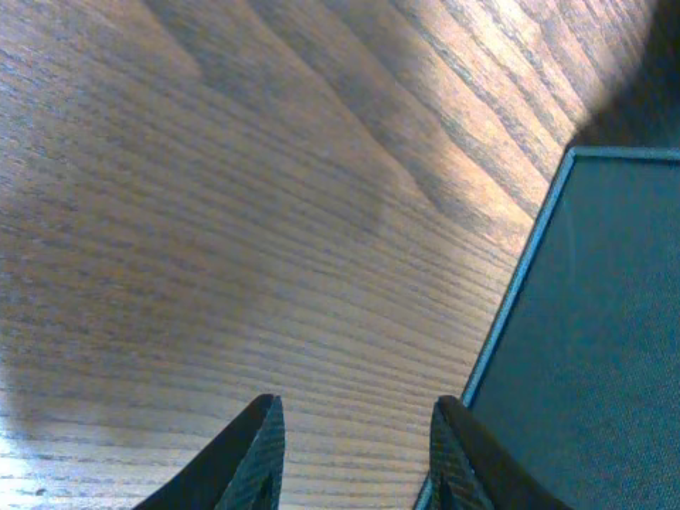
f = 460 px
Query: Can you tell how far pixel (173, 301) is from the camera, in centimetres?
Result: That's 10.8 cm.
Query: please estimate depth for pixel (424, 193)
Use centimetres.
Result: Roughly 13.9 cm.
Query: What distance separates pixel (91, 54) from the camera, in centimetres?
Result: 8.9 cm or so.
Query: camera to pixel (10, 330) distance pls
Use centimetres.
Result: Depth: 9.2 cm.
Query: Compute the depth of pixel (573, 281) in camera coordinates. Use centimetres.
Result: Pixel (573, 281) sits about 15.7 cm away.
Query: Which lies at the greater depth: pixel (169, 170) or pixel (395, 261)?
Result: Pixel (395, 261), I'd say.
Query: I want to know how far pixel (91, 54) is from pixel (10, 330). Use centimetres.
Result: Best guess: 5.6 cm.
